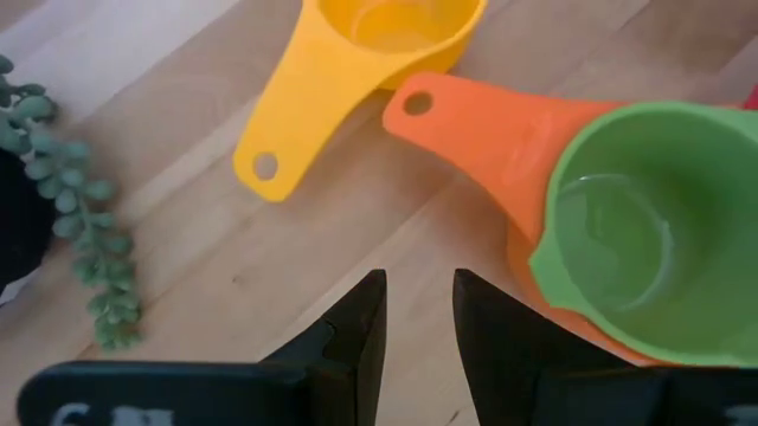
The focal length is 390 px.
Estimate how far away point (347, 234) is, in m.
0.172
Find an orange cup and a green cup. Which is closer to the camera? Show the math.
Orange cup: at (486, 130), depth ≈ 12.9 cm
Green cup: at (641, 237), depth ≈ 15.8 cm
Comparison: 12.9 < 15.8
Answer: orange cup
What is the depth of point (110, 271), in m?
0.160
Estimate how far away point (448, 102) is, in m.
0.134
